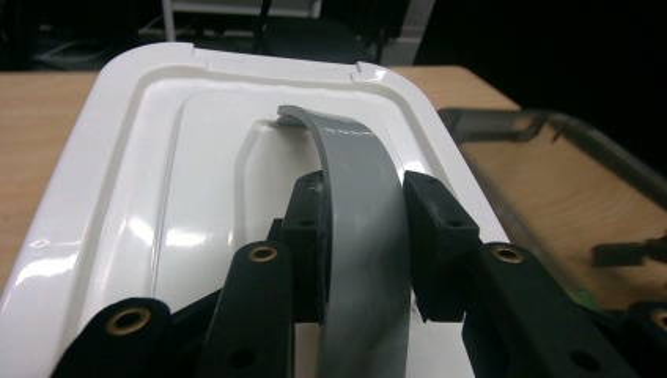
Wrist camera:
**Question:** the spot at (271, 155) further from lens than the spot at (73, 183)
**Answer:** yep

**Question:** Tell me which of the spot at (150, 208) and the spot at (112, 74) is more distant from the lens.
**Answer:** spot at (112, 74)

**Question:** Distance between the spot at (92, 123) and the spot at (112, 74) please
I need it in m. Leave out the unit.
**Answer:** 0.04

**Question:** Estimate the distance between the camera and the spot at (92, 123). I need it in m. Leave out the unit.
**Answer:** 0.12

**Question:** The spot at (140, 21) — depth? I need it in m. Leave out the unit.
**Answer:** 1.80

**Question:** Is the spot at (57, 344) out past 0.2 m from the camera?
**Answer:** nope

